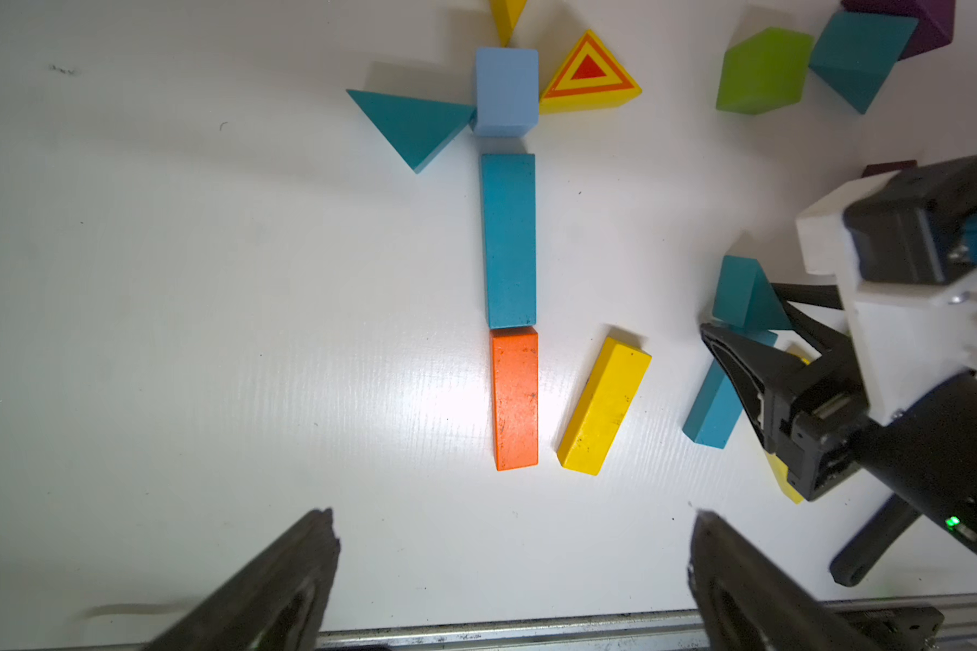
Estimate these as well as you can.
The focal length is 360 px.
For the TCP to reach the striped yellow triangle, what translation is needed in the TCP frame? Round it. Spell it out.
right: four centimetres, then up: eleven centimetres, then forward: fifteen centimetres

Looking at the image, is the loose yellow bar located at <605, 406> situated on the gripper's left or right?
right

For the fingertips to meet the pale blue cube, what sideways, vertical and forward/back shift is required? Round it. Spell it out.
left: zero centimetres, then up: ten centimetres, then forward: fourteen centimetres

how far is the teal bar located at <509, 239> off the gripper line vertically in the hand cam
Round it. Spell it out.
up: four centimetres

which direction should the robot hand go, and how much, to face the teal wedge straight on
Round it. Spell it out.
left: five centimetres, then up: nine centimetres

the orange bar located at <515, 397> less than 5.9 centimetres from the end effector fingertips
(Y/N)
N

